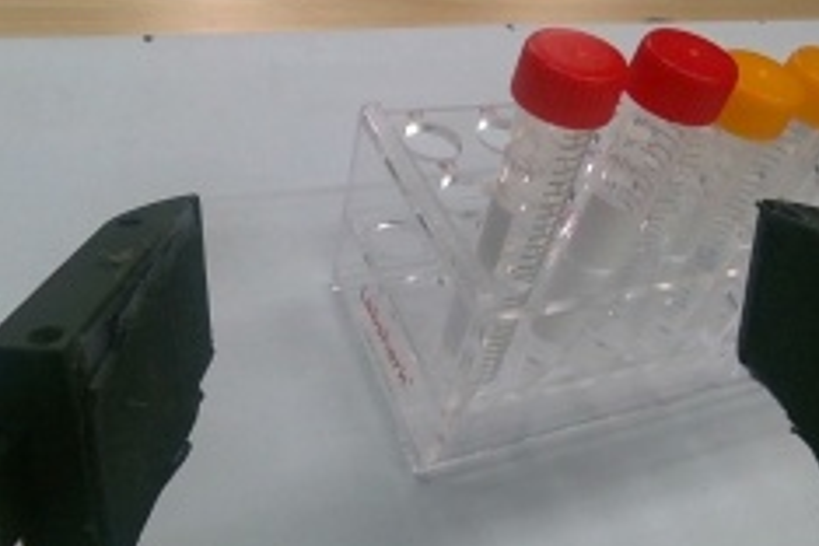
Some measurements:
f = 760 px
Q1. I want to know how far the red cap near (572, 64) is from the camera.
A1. 14.2 centimetres

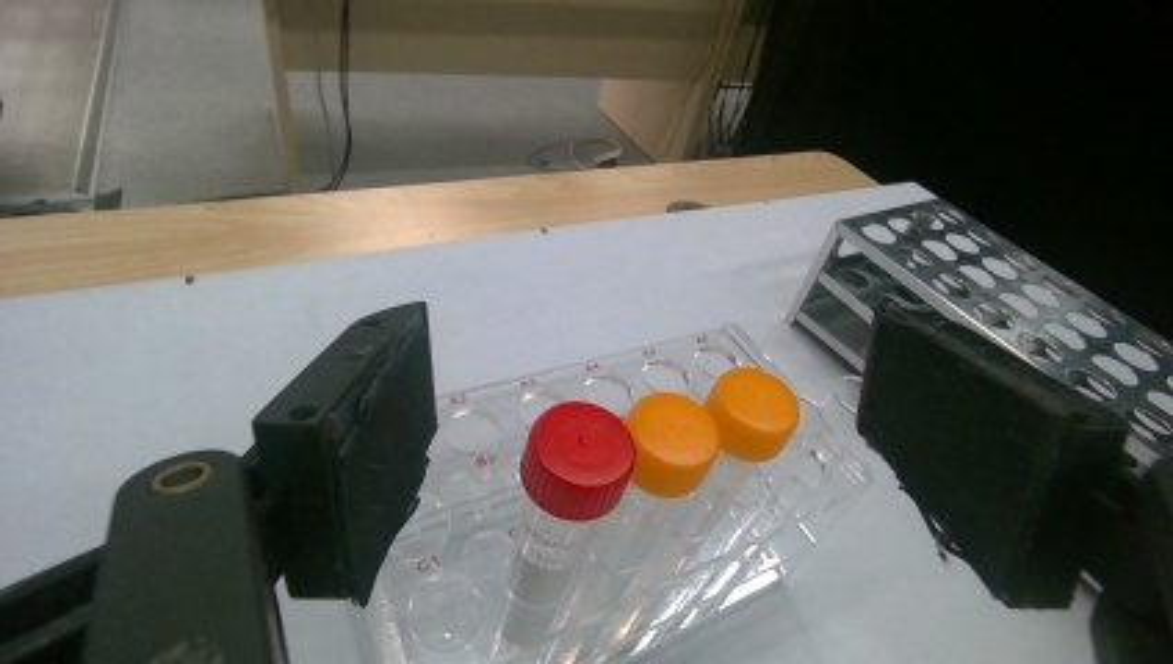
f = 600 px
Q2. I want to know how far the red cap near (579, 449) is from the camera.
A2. 11.2 centimetres

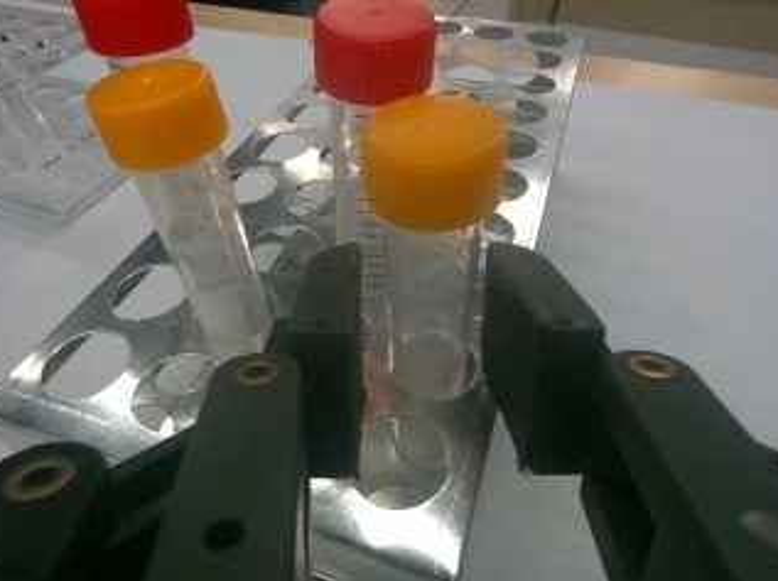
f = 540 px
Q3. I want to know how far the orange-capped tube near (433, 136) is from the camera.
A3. 6.6 centimetres

